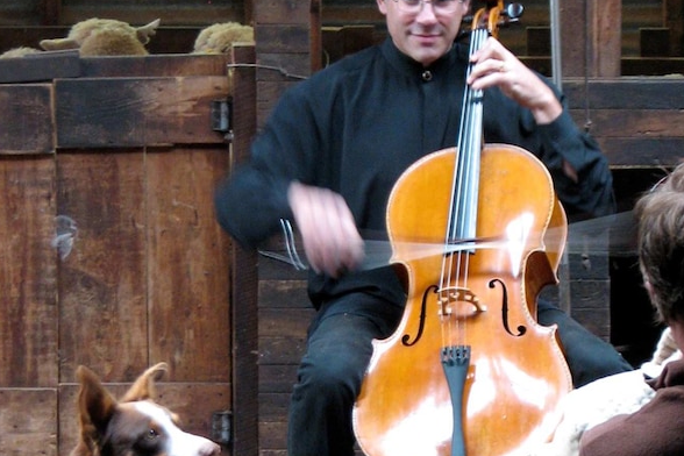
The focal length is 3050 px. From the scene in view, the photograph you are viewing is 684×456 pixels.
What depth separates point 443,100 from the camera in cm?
681

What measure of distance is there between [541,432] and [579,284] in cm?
312

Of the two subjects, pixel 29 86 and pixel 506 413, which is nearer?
pixel 506 413

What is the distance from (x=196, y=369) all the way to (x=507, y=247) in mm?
3044

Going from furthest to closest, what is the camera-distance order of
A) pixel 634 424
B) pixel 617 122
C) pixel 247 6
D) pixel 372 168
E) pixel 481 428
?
pixel 247 6 > pixel 617 122 > pixel 372 168 > pixel 481 428 > pixel 634 424

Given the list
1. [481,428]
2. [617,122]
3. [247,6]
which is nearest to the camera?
[481,428]

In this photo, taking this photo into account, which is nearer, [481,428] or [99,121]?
[481,428]

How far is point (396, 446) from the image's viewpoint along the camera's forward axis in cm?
556

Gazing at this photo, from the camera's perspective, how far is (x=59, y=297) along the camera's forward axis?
8.81 meters

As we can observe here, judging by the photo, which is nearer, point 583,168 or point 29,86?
point 583,168

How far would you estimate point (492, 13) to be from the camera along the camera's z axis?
21.3 ft

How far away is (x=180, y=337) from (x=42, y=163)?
0.65 metres

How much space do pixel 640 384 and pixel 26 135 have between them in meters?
4.54

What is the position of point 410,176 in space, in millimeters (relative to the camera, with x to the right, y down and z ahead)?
(138, -105, 6186)

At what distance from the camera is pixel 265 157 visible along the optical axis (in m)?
6.69

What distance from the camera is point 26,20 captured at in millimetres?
12249

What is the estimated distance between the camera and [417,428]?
220 inches

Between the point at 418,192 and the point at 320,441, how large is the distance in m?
0.60

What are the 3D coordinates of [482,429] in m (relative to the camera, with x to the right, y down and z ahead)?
(0.25, 0.36, 5.51)

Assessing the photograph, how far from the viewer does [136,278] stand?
882 cm

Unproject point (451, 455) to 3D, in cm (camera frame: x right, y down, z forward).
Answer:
(20, 41, 543)

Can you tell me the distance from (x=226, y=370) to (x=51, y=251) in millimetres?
616

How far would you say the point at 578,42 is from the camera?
28.0 ft
